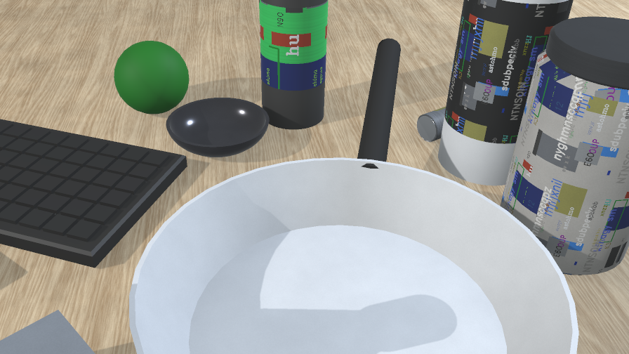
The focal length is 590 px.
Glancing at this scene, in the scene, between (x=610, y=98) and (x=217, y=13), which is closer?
(x=610, y=98)

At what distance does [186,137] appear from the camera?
1.716 ft

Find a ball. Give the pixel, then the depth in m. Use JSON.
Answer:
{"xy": [151, 77], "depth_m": 0.525}

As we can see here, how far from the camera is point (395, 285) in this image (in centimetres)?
38.0

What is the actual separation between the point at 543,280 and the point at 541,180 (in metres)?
0.066

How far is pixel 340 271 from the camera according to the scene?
0.389 m

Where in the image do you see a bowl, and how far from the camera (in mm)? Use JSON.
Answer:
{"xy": [217, 126], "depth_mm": 544}

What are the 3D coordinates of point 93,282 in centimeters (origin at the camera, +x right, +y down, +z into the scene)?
(-14.3, 6.8, 38.1)

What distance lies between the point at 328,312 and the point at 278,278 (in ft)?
0.142

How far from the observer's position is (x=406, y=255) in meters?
0.404

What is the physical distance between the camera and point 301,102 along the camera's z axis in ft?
1.763

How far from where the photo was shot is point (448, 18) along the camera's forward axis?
2.688 feet

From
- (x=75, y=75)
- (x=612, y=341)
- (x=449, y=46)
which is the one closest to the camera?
(x=612, y=341)

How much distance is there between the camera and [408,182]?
41.9 cm

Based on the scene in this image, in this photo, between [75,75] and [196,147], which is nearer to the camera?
[196,147]

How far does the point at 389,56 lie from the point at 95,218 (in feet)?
0.923

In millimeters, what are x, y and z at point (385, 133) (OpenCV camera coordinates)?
(54, -34, 453)

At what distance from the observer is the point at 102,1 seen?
0.842m

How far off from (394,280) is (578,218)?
121 mm
